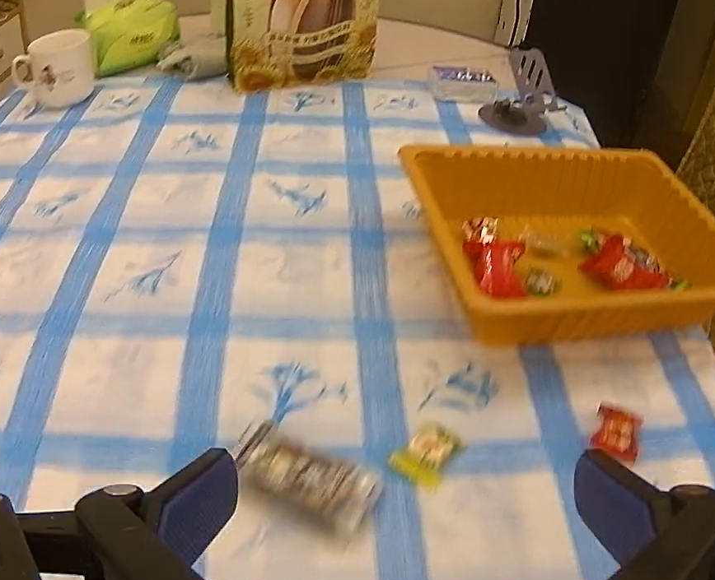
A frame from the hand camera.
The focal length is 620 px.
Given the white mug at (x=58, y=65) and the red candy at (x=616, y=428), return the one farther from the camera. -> The white mug.
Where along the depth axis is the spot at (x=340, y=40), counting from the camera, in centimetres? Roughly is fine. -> 76 cm.
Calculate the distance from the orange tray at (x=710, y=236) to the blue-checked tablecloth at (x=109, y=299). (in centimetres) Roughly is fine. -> 52 cm.
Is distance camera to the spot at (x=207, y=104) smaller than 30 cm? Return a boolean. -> False
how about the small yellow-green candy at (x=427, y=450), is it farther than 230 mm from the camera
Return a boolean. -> True
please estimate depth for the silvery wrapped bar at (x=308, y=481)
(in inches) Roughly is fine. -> 13 in.
